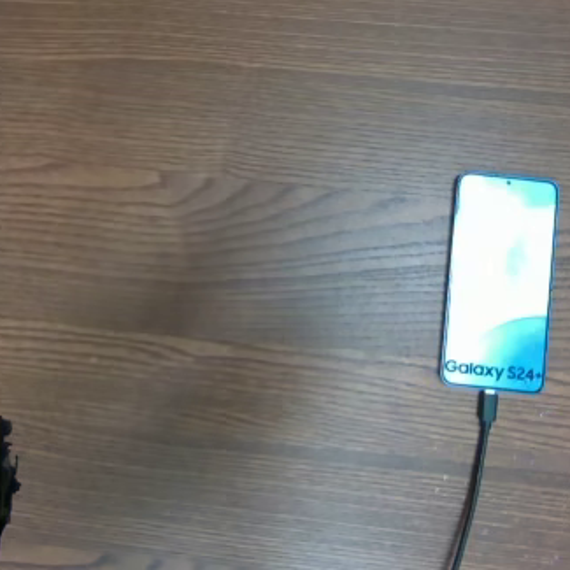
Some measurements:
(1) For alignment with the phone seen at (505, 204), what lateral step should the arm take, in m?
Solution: right 0.164 m
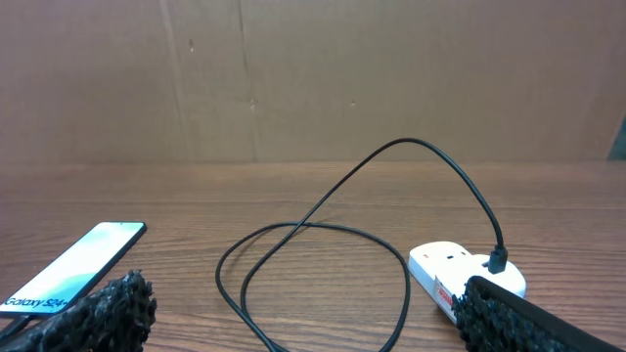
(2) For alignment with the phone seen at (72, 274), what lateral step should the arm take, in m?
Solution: left 0.274 m
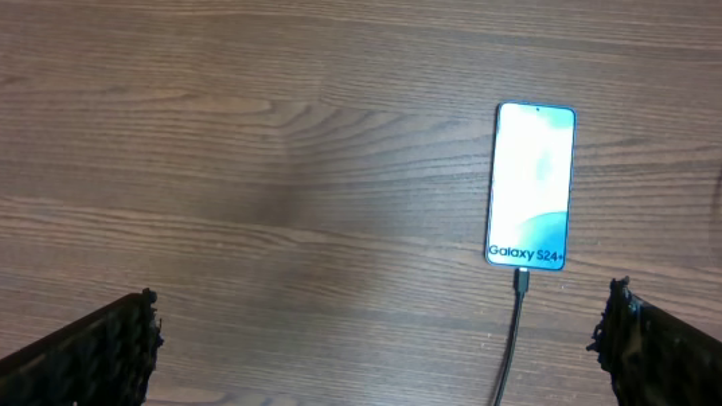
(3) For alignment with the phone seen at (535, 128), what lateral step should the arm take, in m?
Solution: right 0.164 m
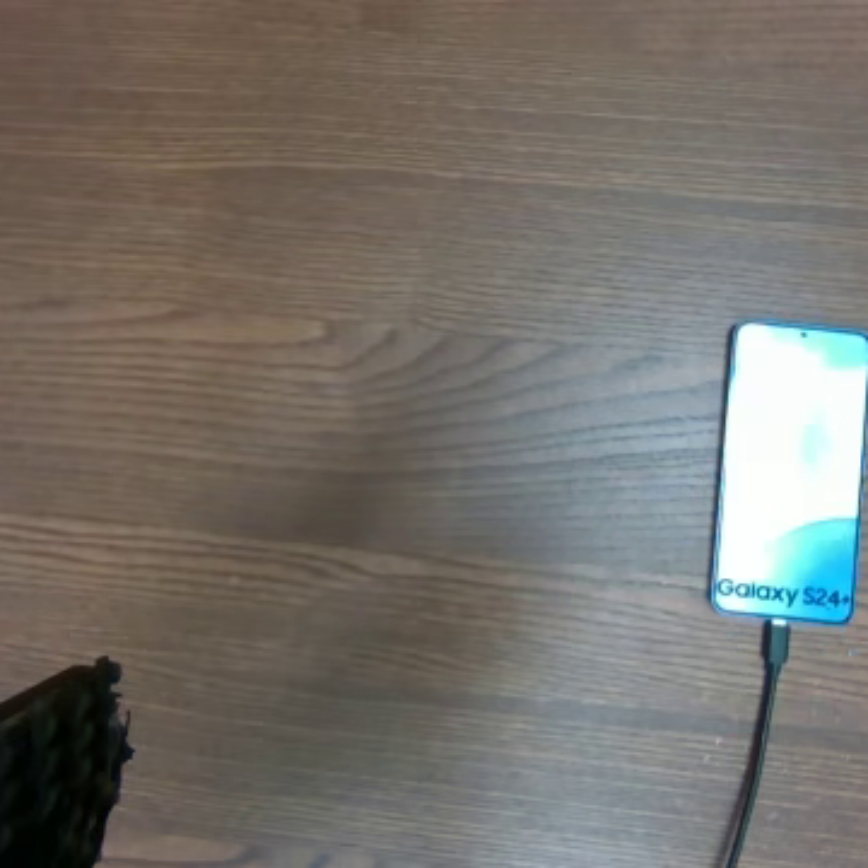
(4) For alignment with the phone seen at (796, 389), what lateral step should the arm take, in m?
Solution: right 0.161 m
